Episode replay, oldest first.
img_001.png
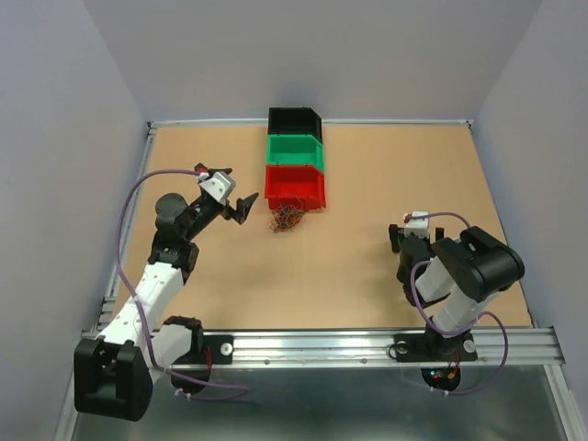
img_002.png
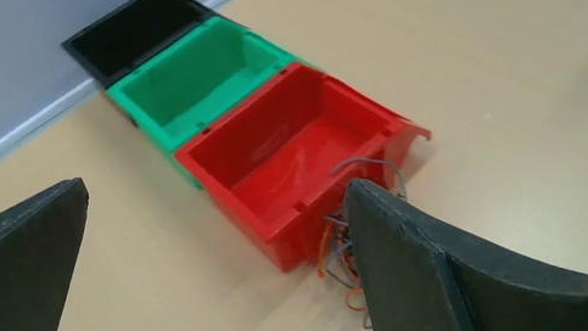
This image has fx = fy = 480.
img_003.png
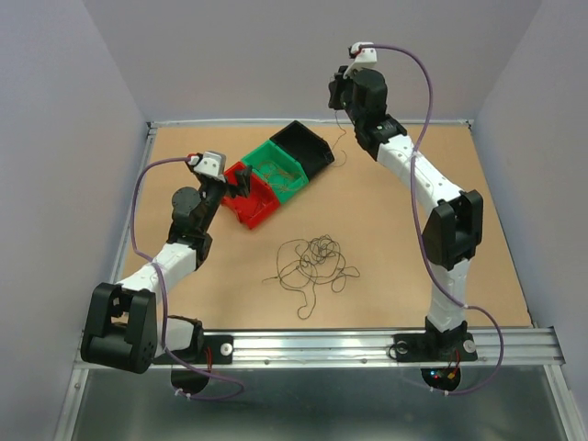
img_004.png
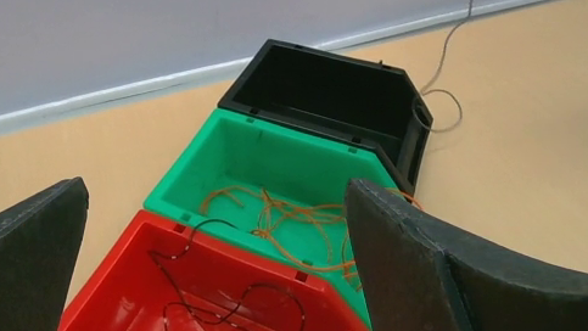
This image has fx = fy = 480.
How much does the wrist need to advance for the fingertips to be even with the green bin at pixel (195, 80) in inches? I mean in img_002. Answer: Looking down the gripper's axis, the fingertips are behind the green bin at pixel (195, 80) by 11.5 inches.
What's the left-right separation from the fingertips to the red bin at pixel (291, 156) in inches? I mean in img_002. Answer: Taken left-right from the claw, the red bin at pixel (291, 156) is located 2.4 inches right.
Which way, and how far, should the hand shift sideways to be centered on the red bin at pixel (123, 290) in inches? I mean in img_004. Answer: The arm's lateral step to align the jaws with the red bin at pixel (123, 290) is 2.7 inches left.
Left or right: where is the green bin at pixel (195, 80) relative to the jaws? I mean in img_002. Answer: In the photo, the green bin at pixel (195, 80) is found to the left of the gripper.
